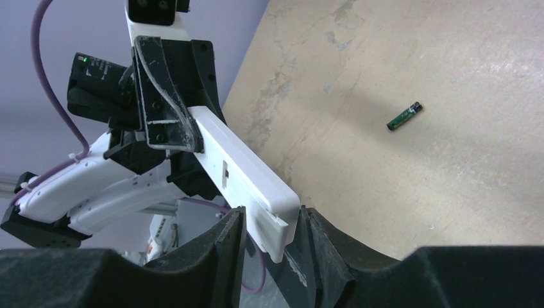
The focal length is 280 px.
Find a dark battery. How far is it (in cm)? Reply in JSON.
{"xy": [405, 116], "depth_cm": 32.0}
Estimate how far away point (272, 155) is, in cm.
51.6
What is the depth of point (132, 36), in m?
0.26
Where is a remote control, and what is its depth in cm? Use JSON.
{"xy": [156, 236], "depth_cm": 84.2}
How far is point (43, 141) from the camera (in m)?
0.62
